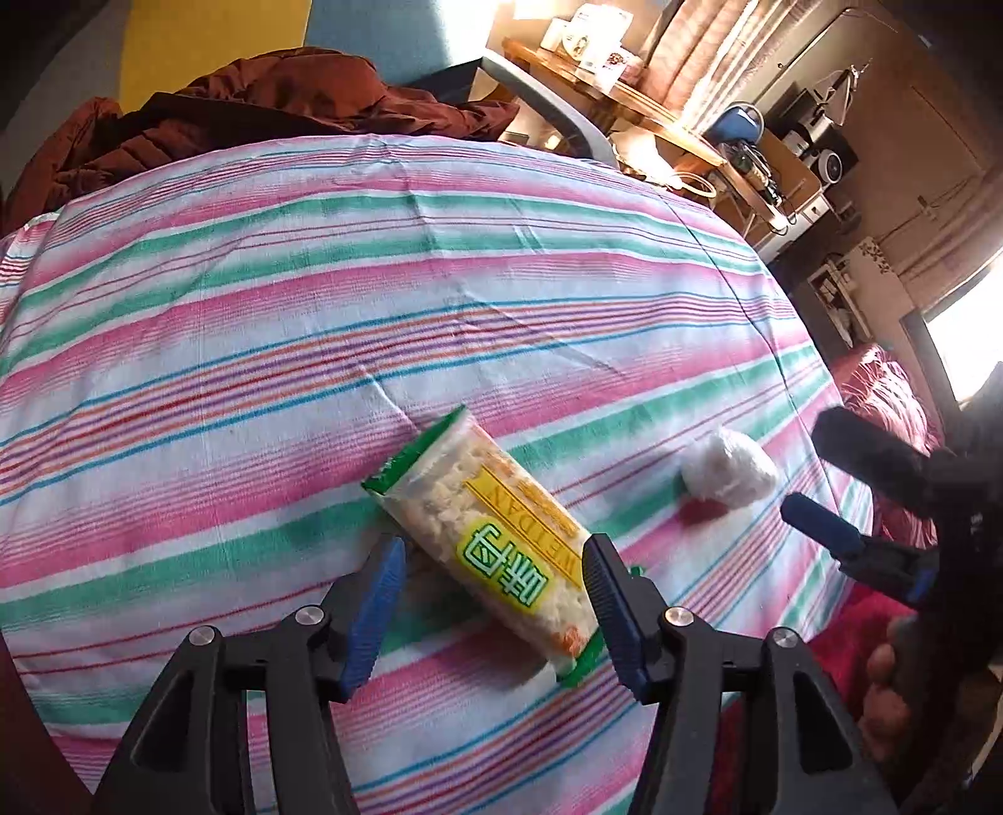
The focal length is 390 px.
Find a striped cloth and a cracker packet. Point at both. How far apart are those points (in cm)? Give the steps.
Striped cloth: pixel (227, 332), depth ≈ 14.0 cm
Cracker packet: pixel (457, 493), depth ≈ 12.8 cm
Gap in the image plane ≈ 12.7 cm
Depth gap = 14.0 - 12.8 = 1.2 cm
Total distance = √(gap in the image plane² + depth gap²) = √(12.7² + 1.2²) = 12.8 cm
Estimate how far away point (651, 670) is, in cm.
6.3
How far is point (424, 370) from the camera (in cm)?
16.9
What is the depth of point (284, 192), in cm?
18.0
